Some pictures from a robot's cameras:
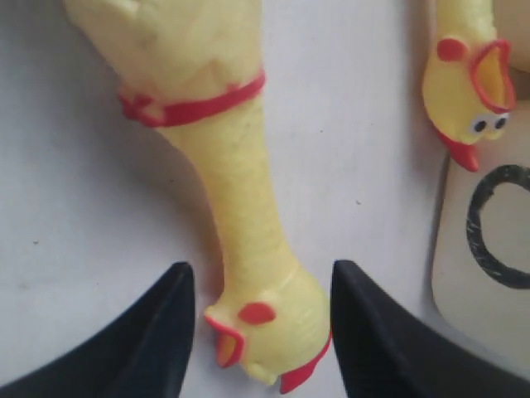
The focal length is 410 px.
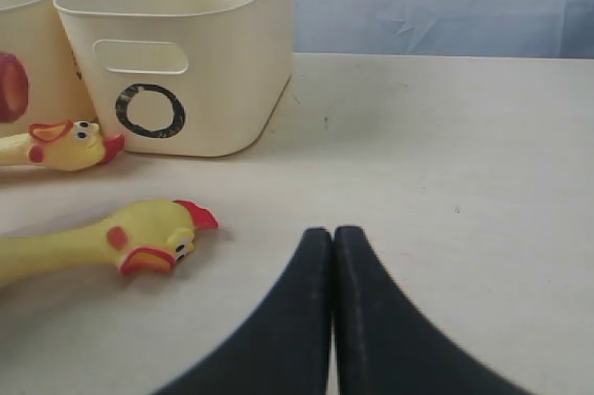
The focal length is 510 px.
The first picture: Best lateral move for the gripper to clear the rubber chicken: left.
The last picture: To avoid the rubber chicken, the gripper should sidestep right.
